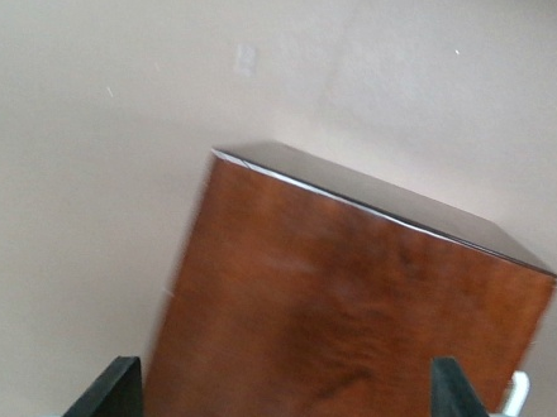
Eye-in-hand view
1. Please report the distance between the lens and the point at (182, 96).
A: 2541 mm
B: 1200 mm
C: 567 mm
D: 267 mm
C
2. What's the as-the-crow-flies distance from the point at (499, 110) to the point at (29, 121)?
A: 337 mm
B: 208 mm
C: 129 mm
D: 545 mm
D
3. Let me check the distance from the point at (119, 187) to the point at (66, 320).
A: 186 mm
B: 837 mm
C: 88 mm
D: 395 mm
A
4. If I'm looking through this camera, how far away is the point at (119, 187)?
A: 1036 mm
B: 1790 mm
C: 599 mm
C
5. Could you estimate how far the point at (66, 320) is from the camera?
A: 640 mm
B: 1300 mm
A
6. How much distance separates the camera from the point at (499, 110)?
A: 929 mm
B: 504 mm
B
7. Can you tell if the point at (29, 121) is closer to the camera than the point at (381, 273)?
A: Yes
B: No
B
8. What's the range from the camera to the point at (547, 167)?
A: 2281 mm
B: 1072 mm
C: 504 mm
C
